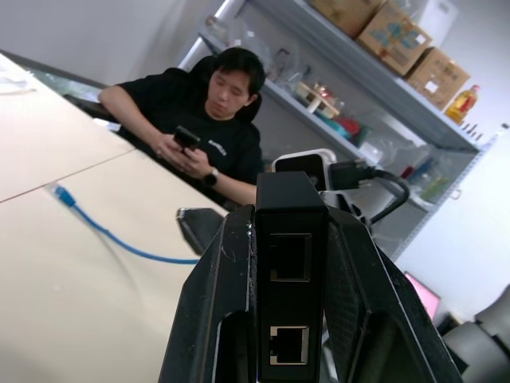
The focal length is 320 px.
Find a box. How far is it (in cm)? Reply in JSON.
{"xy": [392, 37], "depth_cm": 129.5}
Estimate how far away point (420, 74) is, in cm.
134.6
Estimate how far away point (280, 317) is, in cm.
8.9
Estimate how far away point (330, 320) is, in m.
0.078
